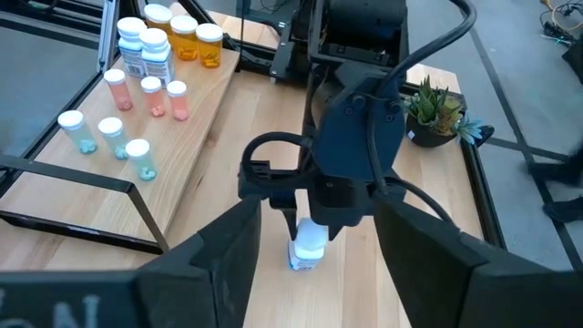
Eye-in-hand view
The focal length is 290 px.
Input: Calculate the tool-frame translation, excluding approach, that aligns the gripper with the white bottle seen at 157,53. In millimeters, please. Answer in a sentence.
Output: In the gripper frame, pointing the fingers straight at the white bottle seen at 157,53 calls for a shift of 218 mm to the left and 56 mm up.
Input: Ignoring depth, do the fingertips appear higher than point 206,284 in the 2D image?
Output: Yes.
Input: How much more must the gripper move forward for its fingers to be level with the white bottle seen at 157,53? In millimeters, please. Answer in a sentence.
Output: The forward distance from the fingertips along the tool axis to the white bottle seen at 157,53 is 384 mm.
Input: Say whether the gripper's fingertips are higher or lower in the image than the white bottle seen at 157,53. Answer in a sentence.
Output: The gripper's fingertips are lower in the image.
